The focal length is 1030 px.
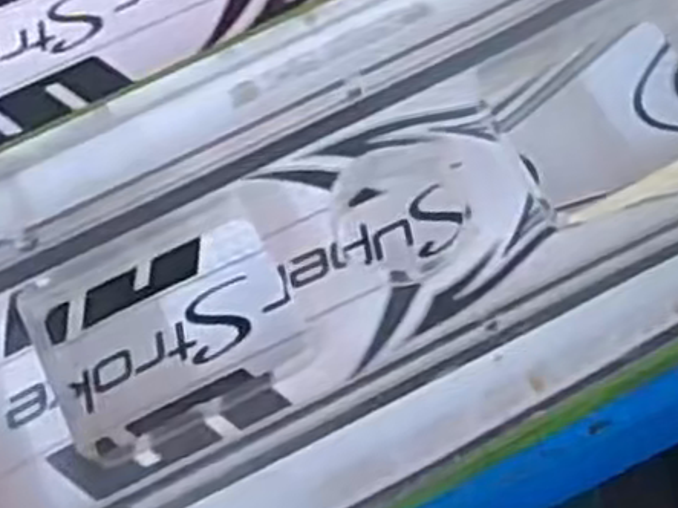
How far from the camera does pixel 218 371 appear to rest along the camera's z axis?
279 mm

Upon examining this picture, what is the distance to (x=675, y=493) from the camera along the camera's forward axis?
123.9 centimetres

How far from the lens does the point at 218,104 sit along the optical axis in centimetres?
30.2

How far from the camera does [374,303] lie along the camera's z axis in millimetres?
276

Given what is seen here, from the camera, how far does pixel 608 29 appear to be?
30.1 cm

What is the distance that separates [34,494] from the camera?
268 mm

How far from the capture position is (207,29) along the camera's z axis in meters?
0.324

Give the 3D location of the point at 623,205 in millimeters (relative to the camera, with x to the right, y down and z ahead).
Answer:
(74, -13, 261)

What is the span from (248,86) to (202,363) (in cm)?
8.0

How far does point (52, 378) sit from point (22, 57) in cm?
10.5

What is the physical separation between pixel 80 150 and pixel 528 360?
0.135 metres

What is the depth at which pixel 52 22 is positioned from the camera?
0.333m

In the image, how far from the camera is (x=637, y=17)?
302 mm

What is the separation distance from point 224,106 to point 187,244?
0.133ft

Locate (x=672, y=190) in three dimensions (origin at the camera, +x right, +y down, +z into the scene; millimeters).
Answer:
(87, -17, 260)

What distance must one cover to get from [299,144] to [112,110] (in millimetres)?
52

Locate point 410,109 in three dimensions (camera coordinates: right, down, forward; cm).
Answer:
(2.1, -4.0, 29.3)
